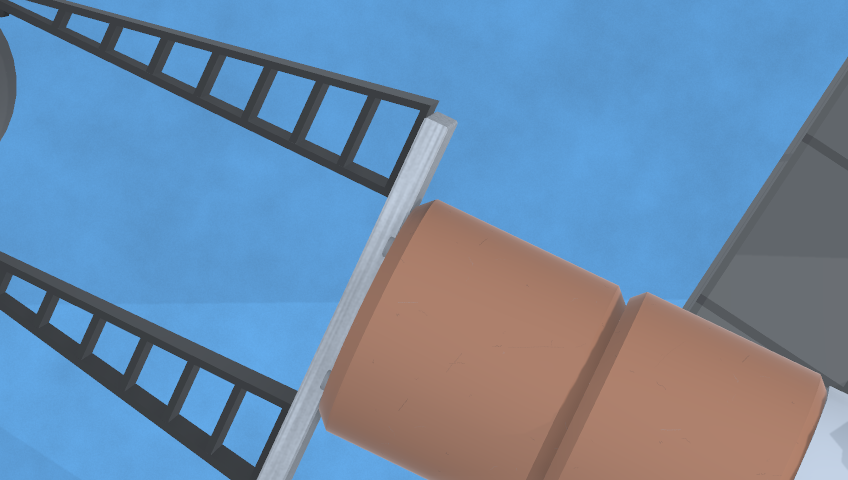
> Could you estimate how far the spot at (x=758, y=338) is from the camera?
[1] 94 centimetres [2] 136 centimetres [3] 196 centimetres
[1] 94 centimetres
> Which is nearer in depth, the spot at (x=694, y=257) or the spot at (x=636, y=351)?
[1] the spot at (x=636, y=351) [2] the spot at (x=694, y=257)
[1] the spot at (x=636, y=351)
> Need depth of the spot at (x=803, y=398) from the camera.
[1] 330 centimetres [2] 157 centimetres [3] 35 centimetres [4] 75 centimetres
[4] 75 centimetres
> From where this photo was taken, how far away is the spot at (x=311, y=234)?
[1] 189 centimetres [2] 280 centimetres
[1] 189 centimetres
